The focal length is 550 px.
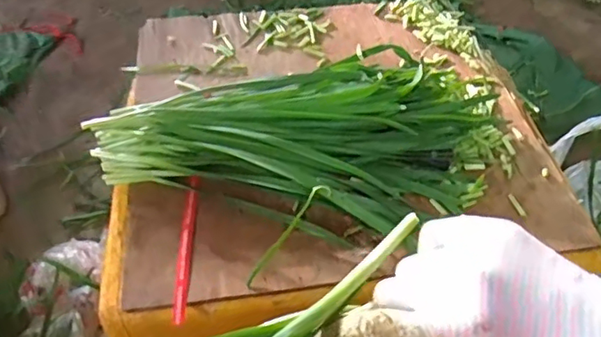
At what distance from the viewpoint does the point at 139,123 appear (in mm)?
612

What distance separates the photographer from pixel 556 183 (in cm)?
61.1

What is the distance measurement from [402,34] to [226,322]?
0.487 metres

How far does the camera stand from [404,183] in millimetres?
597

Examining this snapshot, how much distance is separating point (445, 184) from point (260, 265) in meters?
0.220

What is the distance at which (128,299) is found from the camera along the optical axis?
1.716ft

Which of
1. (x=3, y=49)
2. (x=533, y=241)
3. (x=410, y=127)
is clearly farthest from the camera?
(x=3, y=49)

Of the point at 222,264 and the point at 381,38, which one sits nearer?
the point at 222,264

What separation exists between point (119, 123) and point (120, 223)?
114 mm

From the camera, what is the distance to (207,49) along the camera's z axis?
0.774 m

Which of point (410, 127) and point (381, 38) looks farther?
point (381, 38)

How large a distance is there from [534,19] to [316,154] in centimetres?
95.9

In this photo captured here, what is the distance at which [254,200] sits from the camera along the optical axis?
0.596 metres

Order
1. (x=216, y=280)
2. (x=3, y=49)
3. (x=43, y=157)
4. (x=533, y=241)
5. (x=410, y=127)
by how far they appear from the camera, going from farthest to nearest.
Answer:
(x=3, y=49), (x=43, y=157), (x=410, y=127), (x=216, y=280), (x=533, y=241)

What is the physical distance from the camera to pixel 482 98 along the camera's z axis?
0.701m

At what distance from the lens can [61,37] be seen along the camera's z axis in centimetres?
124.5

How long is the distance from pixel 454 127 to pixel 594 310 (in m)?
0.404

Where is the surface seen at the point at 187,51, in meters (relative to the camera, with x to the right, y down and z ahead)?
(-0.157, -0.163, 0.769)

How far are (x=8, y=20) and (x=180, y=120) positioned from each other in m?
0.919

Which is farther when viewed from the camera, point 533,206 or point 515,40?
point 515,40

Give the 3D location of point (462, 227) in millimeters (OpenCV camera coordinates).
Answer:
(80, 29, 273)

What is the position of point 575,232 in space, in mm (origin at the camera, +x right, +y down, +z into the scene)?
(283, 66, 571)

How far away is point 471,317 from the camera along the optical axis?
9.06 inches
